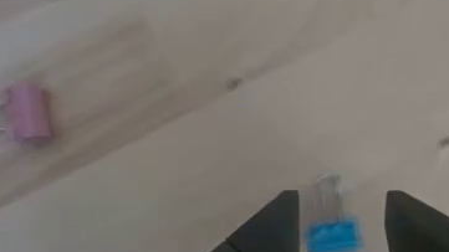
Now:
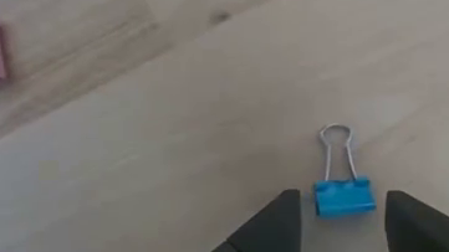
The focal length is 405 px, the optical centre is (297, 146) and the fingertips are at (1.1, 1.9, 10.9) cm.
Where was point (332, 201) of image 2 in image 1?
[324, 240]
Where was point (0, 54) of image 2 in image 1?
[45, 115]
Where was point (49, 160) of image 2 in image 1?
[83, 206]
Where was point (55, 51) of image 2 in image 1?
[91, 112]
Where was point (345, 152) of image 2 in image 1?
[335, 198]
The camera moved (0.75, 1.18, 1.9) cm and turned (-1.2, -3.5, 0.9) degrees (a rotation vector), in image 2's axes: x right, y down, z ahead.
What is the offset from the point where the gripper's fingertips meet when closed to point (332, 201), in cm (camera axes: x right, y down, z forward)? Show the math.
Same point in image 1: (324, 240)
Lens distortion: small
Without the rotation = (324, 240) rotated by (1.2, 3.5, -0.9) degrees = (350, 231)
Disparity in y = 231 - 201 = 30 px
Pixels from centre = 231 - 146 = 85 px
Depth = (focal length · move down - pixels from centre · move ahead) / disparity = (405 · 1.18 - 85 · 1.9) / 30 = (477.9 - 161.5) / 30 = 316.4 / 30 = 10.5 cm
Right of the camera = (x - centre x) · depth / focal length = (332 - 297) · 10.5 / 405 = 0.9 cm
Down from the camera = (y - centre y) · depth / focal length = (201 - 146) · 10.5 / 405 = 1.4 cm
From the fingertips = (right, down, depth) - fingertips = (0.9, 1.4, 10.5) - (1.1, 1.9, 10.9) = (-0.2, -0.5, -0.4) cm
Between the fingers? yes
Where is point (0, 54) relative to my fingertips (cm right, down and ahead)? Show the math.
Same point in image 1: (45, 115)
Lens distortion: small
Without the rotation = (45, 115) rotated by (1.2, 3.5, -0.9) degrees = (77, 111)
Disparity in x = 77 - 0 = 77 px
Pixels from centre = 77 - 297 = -220 px
Depth = (focal length · move right - pixels from centre · move ahead) / disparity = (405 · 0.75 - (-220) · 1.9) / 77 = (303.75 - (-418)) / 77 = 721.75 / 77 = 9.4 cm
Right of the camera = (x - centre x) · depth / focal length = (0 - 297) · 9.4 / 405 = -6.9 cm
Down from the camera = (y - centre y) · depth / focal length = (54 - 146) · 9.4 / 405 = -2.1 cm
From the fingertips = (right, down, depth) - fingertips = (-6.9, -2.1, 9.4) - (1.1, 1.9, 10.9) = (-8.0, -4.0, -1.5) cm
Between the fingers? no
